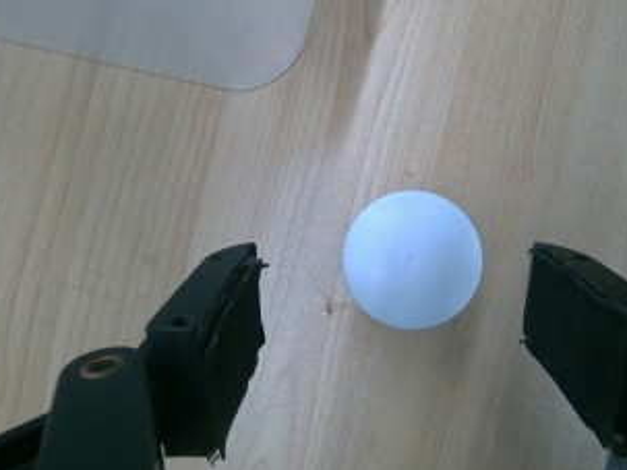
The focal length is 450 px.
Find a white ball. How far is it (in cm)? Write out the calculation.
Pixel: (410, 249)
Edge pixels: (344, 259), (481, 259)
Size in pixels = 481 - 344 = 137 px
Real size: about 3.8 cm
Depth = focal length * real size / size in pixels = 450 * 3.8 / 137 = 12.5 cm
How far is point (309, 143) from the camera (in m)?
0.188
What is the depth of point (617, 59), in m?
0.176
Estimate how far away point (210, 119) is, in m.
0.194
